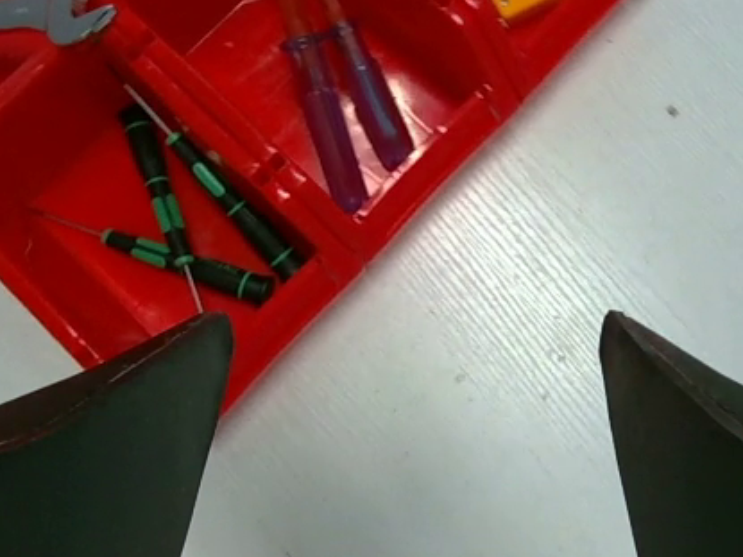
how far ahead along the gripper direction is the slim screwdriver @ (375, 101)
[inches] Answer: Roughly 8.6in
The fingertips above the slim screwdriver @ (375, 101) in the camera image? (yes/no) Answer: No
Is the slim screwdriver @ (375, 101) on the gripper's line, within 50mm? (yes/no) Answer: No
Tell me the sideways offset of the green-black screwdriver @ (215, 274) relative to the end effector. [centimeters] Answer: Left: 11.8cm
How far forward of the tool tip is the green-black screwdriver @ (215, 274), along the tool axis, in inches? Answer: Roughly 5.8in
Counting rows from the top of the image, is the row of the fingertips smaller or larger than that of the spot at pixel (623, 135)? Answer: Larger
